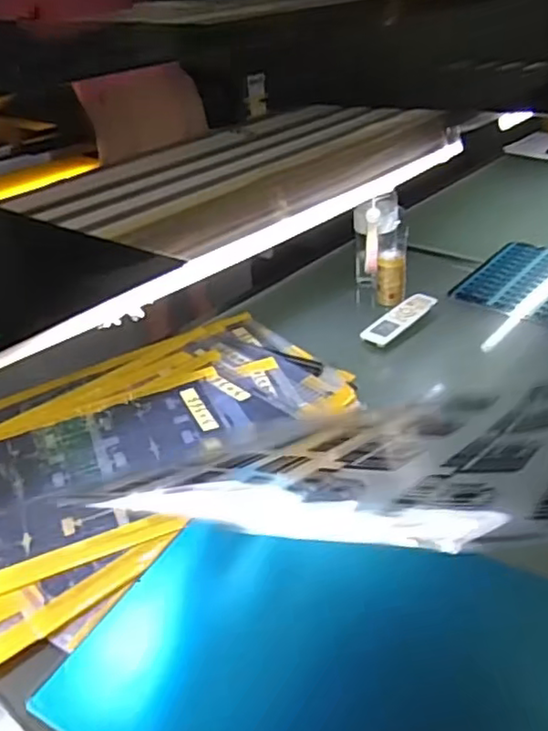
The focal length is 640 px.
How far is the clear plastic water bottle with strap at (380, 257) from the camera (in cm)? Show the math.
Edge pixels: (379, 195), (384, 307)
Physical size ≈ 20.6 cm
Size in the image = sqrt((384 - 379)^2 + (307 - 195)^2) = 112 px
Distance = focal length * physical size / size in the image = 640 * 20.6 / 112 = 117.7 cm
